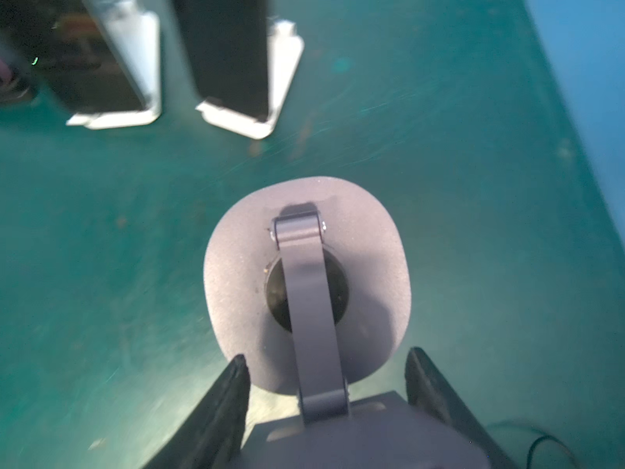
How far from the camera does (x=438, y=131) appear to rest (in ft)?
0.886

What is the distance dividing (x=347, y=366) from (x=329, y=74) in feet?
0.869

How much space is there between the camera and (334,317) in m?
0.109

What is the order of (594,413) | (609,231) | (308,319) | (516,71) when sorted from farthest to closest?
1. (516,71)
2. (609,231)
3. (594,413)
4. (308,319)

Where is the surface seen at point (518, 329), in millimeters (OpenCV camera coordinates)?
(193, 83, 244)

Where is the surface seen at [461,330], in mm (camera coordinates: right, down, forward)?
(137, 82, 242)

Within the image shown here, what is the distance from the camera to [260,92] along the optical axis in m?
0.220

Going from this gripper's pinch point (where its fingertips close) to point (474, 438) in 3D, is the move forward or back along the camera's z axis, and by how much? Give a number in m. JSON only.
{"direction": "back", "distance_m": 0.036}

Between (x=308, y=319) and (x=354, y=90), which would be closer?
(x=308, y=319)

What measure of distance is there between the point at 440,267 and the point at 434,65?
206mm

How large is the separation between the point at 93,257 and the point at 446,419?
28.4cm

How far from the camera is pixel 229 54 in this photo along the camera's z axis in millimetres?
199

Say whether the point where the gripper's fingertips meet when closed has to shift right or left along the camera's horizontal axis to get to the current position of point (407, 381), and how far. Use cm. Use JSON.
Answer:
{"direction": "right", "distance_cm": 2.8}

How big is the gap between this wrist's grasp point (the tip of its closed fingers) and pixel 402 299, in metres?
0.044

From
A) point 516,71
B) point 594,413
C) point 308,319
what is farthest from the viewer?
point 516,71

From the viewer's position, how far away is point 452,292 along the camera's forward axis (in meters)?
0.246

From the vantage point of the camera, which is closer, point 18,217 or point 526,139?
point 18,217

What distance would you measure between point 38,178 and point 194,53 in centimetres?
18.4

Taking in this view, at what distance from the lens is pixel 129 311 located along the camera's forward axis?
0.757ft

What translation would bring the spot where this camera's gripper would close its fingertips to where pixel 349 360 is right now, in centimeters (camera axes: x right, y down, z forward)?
(1.3, 0.1, 1.3)

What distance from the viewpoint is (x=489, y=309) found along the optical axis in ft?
0.806

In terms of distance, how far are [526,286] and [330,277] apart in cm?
24.7

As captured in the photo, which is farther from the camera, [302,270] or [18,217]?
[18,217]

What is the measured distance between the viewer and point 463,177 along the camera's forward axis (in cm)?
26.4

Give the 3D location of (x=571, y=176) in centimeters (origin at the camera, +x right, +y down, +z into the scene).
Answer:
(27.4, -5.7, 27.0)

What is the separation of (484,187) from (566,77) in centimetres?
17.5

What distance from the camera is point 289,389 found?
0.360 feet
